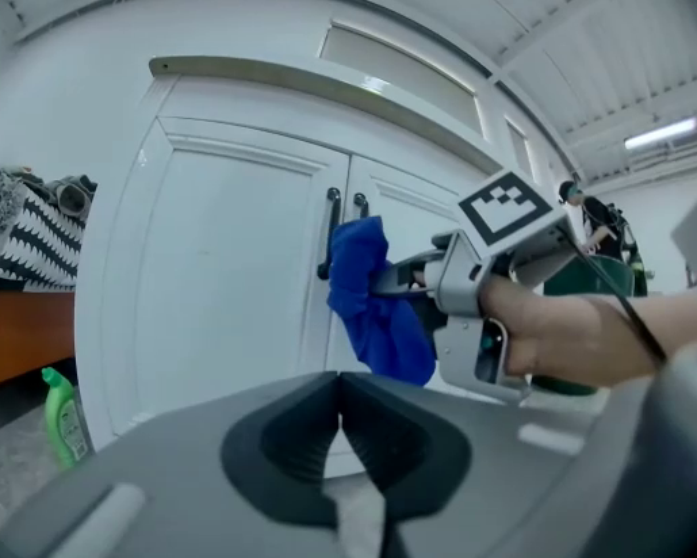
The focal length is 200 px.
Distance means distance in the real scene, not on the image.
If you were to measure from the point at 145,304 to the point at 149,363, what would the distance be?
0.073 m

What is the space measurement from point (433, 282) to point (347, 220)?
147 mm

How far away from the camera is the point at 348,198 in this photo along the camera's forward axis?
263 mm

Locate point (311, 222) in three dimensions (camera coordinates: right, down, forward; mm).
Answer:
(-46, -71, 247)

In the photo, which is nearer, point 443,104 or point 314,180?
point 314,180

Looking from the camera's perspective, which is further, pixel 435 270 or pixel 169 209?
pixel 169 209

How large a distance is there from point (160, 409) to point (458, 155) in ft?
2.108

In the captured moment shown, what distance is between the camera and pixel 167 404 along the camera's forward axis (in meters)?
0.175

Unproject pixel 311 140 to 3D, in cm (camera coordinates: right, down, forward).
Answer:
(-4.8, -19.4, 24.5)

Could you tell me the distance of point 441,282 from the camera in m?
0.137

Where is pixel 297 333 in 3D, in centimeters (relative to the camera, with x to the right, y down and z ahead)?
(-6.2, 6.7, 23.8)

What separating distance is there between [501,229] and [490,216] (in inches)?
0.55

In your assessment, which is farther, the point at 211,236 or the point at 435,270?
the point at 211,236

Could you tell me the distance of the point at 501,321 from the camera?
0.121m

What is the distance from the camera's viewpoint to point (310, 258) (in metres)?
0.246

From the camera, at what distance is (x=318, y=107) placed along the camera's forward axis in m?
0.248

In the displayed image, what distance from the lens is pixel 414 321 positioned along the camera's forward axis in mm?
202

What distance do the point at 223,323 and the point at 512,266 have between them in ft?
0.923

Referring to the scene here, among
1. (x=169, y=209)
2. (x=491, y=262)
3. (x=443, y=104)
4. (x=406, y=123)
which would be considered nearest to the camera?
(x=491, y=262)

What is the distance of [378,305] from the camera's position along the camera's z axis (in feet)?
0.715

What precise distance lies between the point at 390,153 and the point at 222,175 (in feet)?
0.818

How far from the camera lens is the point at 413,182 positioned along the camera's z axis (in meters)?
0.306

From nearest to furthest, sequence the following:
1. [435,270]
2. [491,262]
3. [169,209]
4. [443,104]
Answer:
[491,262]
[435,270]
[169,209]
[443,104]
